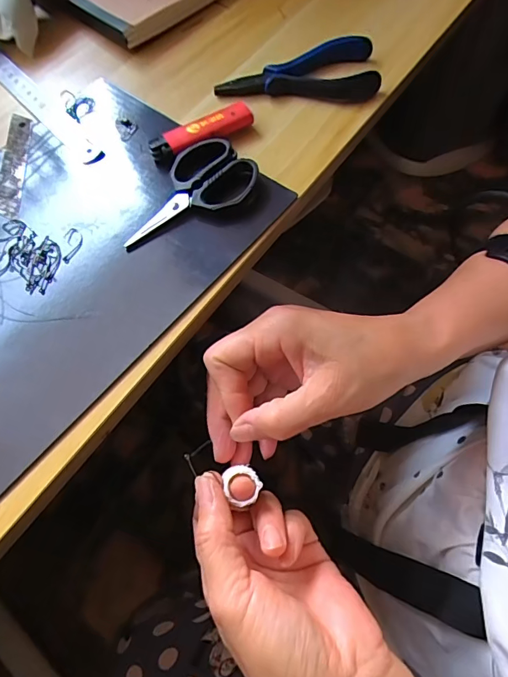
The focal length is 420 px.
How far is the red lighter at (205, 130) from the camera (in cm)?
30.0
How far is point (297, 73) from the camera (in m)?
0.312
